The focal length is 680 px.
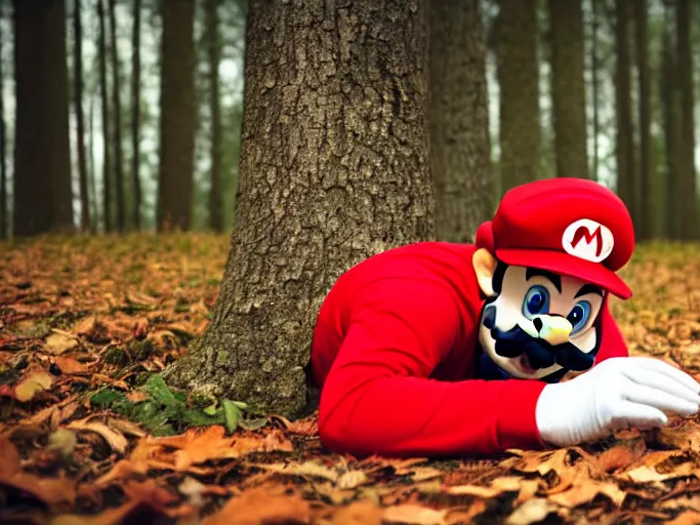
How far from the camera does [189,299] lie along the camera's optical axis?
4.34 meters

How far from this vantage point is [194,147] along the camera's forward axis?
399 inches

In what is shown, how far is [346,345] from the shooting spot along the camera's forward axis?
2.06 meters

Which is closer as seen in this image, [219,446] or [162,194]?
[219,446]

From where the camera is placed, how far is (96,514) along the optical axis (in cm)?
163

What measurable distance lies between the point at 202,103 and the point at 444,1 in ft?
39.0

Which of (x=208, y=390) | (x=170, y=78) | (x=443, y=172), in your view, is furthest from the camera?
(x=170, y=78)

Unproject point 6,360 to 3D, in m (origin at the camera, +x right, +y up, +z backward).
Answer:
(-1.38, -0.39, -2.78)

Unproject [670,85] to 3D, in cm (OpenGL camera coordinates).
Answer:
(742, 409, -1553)

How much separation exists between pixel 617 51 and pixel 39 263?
11.3 m

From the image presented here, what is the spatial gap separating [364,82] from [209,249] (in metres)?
4.47

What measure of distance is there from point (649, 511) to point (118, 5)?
1478 centimetres

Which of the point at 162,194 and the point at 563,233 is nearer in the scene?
the point at 563,233

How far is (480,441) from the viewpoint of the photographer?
195cm

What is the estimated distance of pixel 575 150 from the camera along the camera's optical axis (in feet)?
31.2

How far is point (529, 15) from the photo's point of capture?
354 inches

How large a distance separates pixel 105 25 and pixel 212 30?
2215 millimetres

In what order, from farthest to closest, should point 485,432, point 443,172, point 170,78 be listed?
point 170,78 → point 443,172 → point 485,432

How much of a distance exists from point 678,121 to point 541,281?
60.2 ft

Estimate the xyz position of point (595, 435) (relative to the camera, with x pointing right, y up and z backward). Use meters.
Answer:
(0.70, -0.49, -1.92)

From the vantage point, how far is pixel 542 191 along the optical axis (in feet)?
6.70

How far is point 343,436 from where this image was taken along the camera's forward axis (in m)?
1.99

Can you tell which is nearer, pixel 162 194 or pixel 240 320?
pixel 240 320
